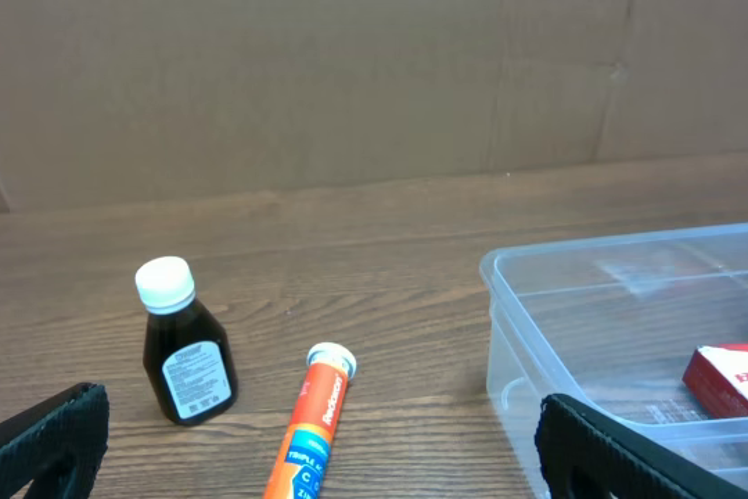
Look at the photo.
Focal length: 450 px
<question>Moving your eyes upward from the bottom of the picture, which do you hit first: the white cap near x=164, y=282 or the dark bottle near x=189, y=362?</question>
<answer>the dark bottle</answer>
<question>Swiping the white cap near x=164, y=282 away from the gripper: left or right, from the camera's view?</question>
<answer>left</answer>
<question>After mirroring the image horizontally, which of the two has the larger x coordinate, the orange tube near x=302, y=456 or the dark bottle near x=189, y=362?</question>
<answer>the dark bottle</answer>
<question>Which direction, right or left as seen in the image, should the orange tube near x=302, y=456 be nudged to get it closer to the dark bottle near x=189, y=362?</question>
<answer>left</answer>
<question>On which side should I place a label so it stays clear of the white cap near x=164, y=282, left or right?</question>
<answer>right</answer>
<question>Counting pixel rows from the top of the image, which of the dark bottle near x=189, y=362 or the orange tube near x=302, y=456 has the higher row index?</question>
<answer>the orange tube</answer>
